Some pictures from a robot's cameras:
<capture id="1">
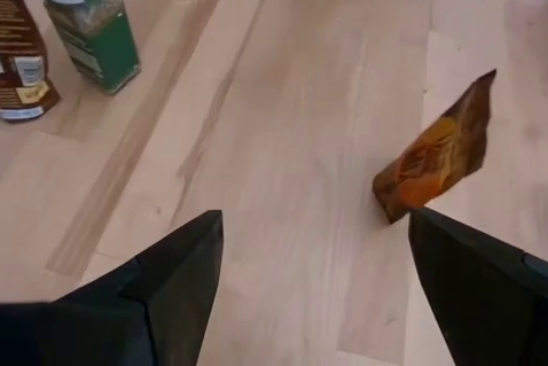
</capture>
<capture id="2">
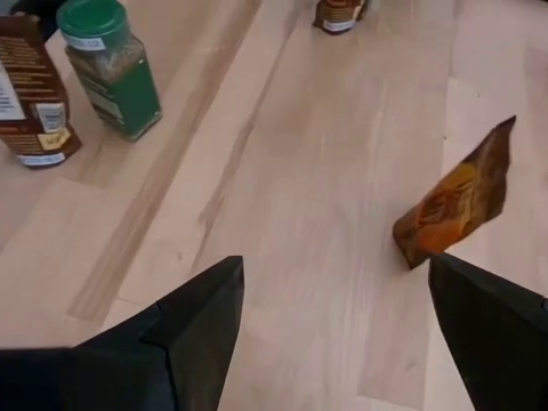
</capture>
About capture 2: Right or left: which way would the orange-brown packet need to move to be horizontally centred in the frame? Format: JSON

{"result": "left"}

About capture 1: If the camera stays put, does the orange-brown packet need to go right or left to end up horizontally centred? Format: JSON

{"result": "left"}

